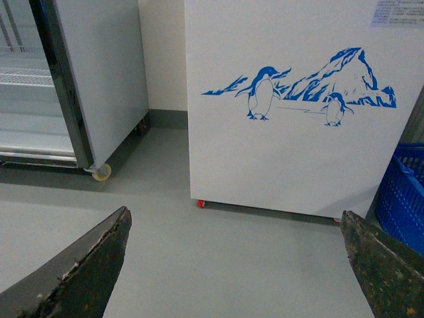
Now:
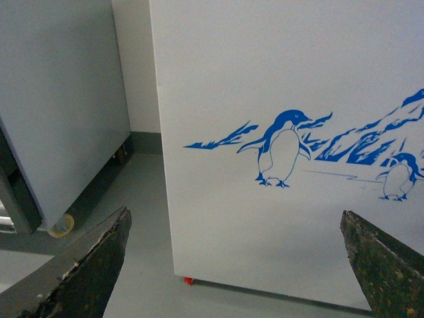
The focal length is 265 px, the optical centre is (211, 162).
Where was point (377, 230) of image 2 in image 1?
on the gripper
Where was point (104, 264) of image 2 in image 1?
on the gripper
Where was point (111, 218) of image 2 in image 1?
on the gripper
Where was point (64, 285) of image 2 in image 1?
on the gripper
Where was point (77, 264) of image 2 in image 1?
on the gripper
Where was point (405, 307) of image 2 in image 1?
on the gripper
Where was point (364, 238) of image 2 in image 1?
on the gripper
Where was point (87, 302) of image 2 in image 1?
on the gripper
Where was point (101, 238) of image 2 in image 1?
on the gripper
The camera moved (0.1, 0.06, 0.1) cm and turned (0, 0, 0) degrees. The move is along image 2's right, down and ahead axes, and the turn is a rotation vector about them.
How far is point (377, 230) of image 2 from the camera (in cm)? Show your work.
Match in image 1: it moves with the camera, so can't triangulate
Depth ≈ 8.5 cm
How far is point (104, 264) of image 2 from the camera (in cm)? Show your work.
Match in image 1: it moves with the camera, so can't triangulate
Depth ≈ 7.9 cm
